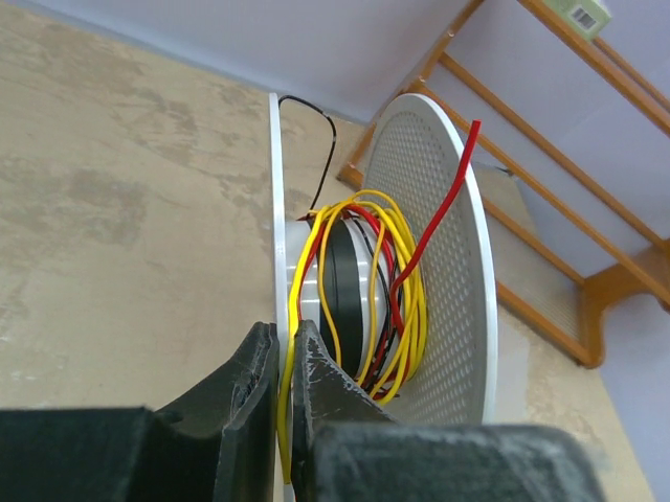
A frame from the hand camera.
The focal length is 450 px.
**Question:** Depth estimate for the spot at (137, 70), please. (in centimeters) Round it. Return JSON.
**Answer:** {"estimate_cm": 54}

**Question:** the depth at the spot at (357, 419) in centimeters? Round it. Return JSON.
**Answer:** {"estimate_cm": 7}

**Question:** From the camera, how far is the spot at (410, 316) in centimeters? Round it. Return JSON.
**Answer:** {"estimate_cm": 18}

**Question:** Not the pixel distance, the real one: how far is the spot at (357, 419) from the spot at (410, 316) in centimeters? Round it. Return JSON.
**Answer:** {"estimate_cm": 11}

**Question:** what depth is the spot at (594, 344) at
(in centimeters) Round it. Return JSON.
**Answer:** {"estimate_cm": 72}

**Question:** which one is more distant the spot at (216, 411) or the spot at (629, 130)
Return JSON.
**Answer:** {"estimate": "spot at (629, 130)"}

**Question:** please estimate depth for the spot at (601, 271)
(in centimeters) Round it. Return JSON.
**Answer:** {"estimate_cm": 80}

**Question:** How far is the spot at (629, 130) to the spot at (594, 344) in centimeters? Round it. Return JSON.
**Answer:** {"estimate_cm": 38}

